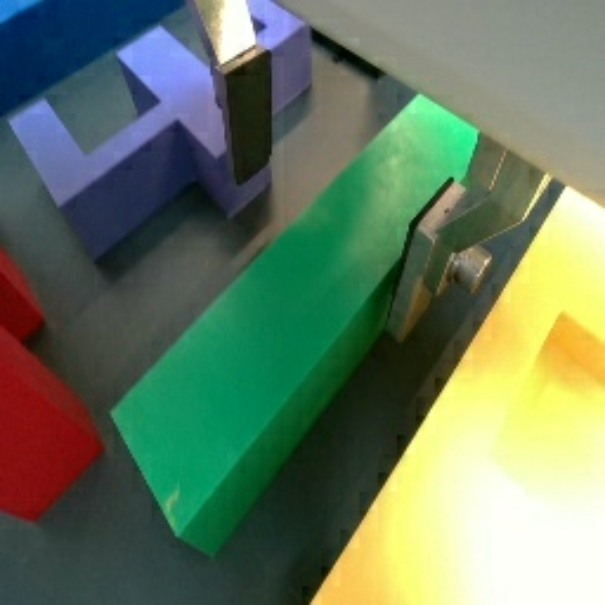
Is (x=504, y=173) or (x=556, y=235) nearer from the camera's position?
(x=504, y=173)

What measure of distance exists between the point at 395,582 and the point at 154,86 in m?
0.202

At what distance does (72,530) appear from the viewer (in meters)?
0.134

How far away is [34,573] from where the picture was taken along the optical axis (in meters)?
0.129

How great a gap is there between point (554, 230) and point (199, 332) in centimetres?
11.2

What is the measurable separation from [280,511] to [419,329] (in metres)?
0.081

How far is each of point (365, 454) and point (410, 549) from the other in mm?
63

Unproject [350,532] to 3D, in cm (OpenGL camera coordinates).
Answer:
(1.9, -5.9, -12.8)

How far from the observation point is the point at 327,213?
0.463 feet

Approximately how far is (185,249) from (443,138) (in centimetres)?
12.6

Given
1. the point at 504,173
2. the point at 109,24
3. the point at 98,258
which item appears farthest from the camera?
the point at 109,24

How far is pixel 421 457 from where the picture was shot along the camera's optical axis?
8.4 cm

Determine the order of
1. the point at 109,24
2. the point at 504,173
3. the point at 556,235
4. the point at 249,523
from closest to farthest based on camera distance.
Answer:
the point at 504,173, the point at 556,235, the point at 249,523, the point at 109,24

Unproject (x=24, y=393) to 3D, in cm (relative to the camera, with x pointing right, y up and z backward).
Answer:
(-8.0, -2.0, -10.9)

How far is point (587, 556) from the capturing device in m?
0.080

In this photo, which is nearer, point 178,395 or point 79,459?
point 178,395

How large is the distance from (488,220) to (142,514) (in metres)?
0.135

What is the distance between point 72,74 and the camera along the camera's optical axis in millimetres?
263

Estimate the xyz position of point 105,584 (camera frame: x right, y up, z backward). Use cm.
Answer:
(-6.5, -7.2, -12.6)

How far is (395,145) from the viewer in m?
0.155

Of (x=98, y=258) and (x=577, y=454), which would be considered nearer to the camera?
(x=577, y=454)

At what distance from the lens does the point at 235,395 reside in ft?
0.369

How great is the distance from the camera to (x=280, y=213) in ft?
0.633
